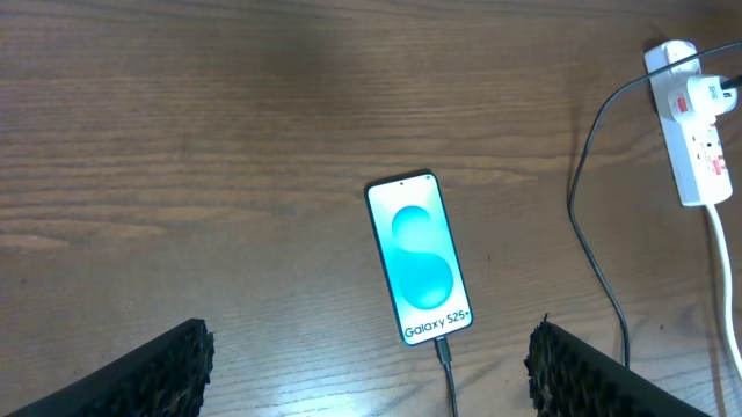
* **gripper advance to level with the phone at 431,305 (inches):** 8
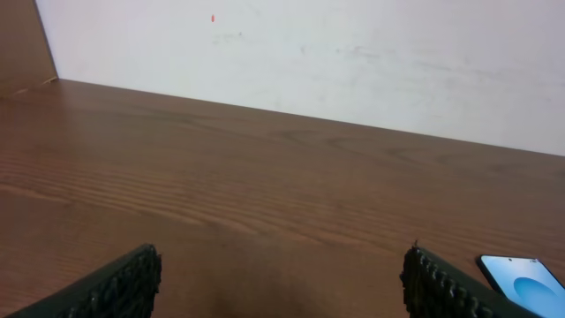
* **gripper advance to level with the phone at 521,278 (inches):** 6
